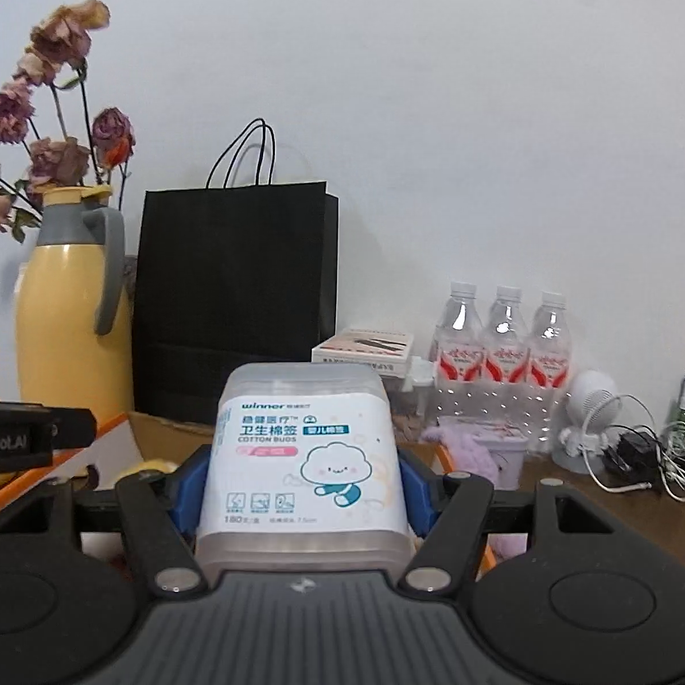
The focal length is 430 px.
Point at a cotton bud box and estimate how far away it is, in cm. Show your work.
Position in the image: (303, 456)
Endpoints: (208, 471), (399, 469)
Span in the image = √((399 - 208)² + (471 - 469)²) = 191 px
Physical span ≈ 4.7 cm
Depth = focal length × physical span / span in the image = 430 × 4.7 / 191 = 10.6 cm
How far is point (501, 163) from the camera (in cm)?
49.6
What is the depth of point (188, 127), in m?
0.58
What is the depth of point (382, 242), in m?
0.56
